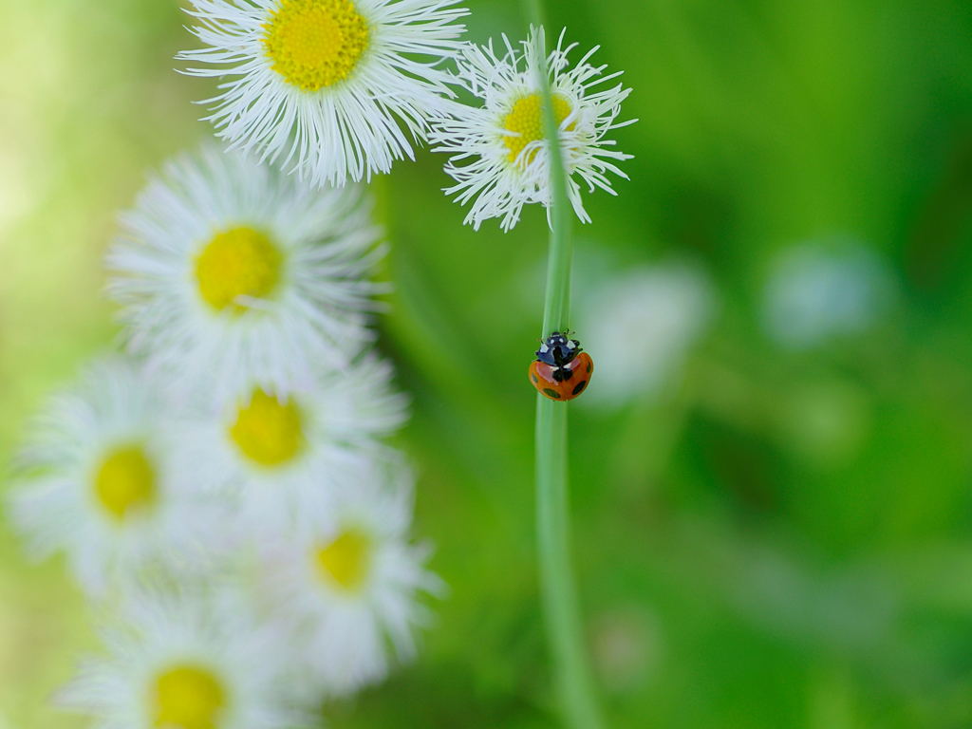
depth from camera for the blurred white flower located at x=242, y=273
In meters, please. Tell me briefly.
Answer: 0.093 meters, roughly.
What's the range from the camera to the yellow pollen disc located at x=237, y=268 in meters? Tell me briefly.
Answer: The camera is 0.093 meters from the yellow pollen disc located at x=237, y=268.
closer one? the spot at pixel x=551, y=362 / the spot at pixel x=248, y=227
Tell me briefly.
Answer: The spot at pixel x=551, y=362 is closer to the camera.
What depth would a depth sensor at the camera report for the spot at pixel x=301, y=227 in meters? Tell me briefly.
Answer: 0.093 meters or so.
